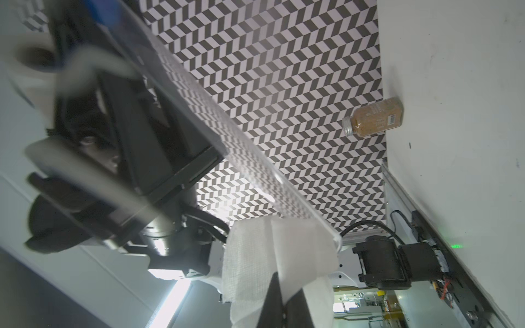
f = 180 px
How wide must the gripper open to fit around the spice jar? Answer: 5.7 cm
